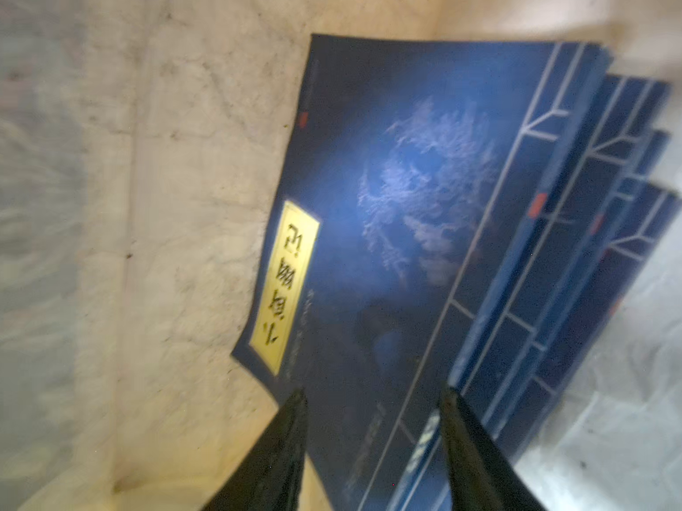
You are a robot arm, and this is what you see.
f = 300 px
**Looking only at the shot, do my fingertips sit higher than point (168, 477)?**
Yes.

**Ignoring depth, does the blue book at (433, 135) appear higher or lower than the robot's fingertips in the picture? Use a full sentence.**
In the picture, the blue book at (433, 135) appears higher than the robot's fingertips.

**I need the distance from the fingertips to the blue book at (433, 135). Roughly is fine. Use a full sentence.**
Measured at the fingertips, my distance to the blue book at (433, 135) is 0.09 m.

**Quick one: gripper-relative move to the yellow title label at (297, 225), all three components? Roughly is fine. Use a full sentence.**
For the jaws to reach the yellow title label at (297, 225), they need to travel 0.05 m to the left, 0.02 m up and 0.09 m forward.

